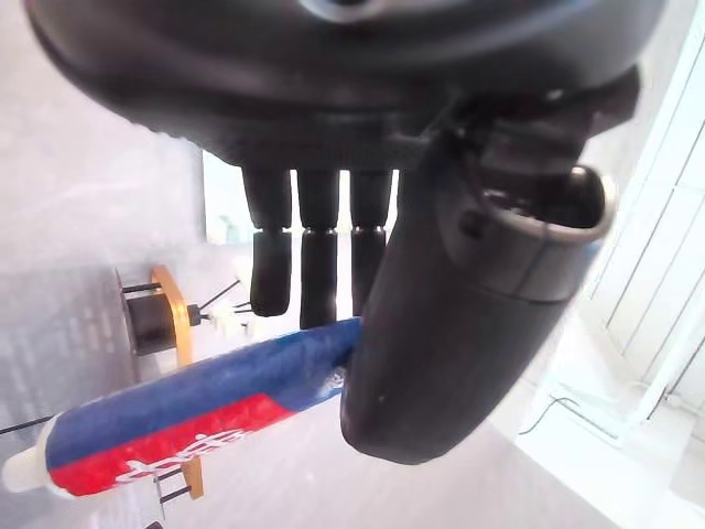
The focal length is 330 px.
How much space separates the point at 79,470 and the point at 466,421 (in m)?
0.133

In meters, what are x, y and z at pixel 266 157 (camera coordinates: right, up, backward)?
(-0.018, 0.024, -0.066)

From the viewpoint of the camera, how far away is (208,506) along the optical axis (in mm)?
540

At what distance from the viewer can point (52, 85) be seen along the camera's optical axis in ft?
0.913

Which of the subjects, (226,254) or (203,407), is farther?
(226,254)

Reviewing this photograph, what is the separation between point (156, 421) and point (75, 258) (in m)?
0.313

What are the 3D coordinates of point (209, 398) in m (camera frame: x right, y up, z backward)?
(-0.053, -0.045, -0.122)

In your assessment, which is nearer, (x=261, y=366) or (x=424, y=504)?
(x=261, y=366)

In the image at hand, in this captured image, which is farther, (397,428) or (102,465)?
(102,465)

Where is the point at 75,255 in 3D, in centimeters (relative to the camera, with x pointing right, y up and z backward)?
(-28.6, 2.3, -33.5)

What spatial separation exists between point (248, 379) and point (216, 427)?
21 millimetres

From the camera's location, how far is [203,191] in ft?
1.252

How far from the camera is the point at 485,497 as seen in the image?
0.958 meters

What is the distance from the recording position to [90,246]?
0.340 meters

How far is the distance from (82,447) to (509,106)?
161 millimetres

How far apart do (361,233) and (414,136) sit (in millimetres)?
89

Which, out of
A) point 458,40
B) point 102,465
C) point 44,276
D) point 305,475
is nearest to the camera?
point 458,40

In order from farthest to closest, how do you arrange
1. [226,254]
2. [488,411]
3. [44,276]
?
1. [226,254]
2. [44,276]
3. [488,411]

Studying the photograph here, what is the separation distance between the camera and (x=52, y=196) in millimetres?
307

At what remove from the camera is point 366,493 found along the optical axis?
2.504ft

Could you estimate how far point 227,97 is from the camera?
0.163 ft

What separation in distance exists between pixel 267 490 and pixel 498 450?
779 mm

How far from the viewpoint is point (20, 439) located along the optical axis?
0.367 metres
